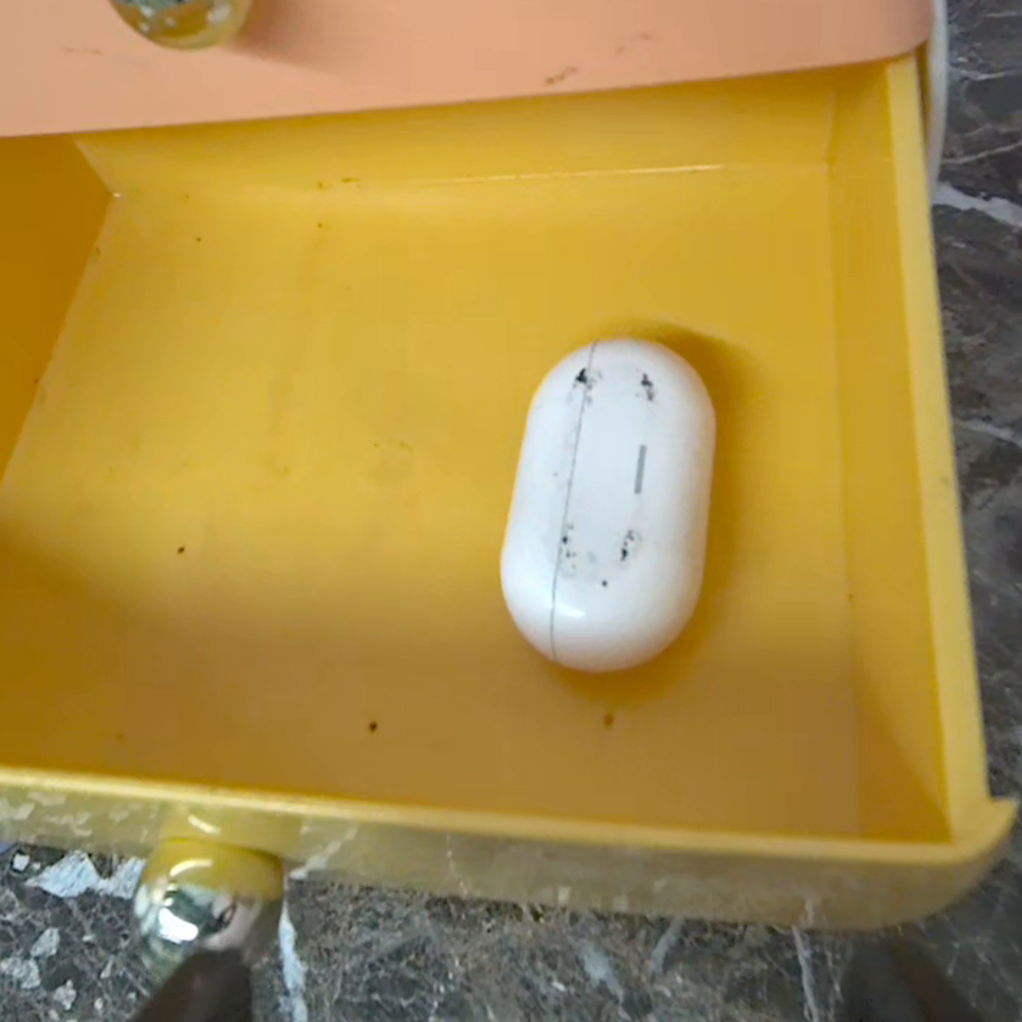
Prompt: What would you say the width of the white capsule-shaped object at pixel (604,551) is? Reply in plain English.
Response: 3.8 cm

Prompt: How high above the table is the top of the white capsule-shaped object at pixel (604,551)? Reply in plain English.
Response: It reaches 12.5 cm.

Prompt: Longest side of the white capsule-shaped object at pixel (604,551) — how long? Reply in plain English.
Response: Probably 6.3 cm.

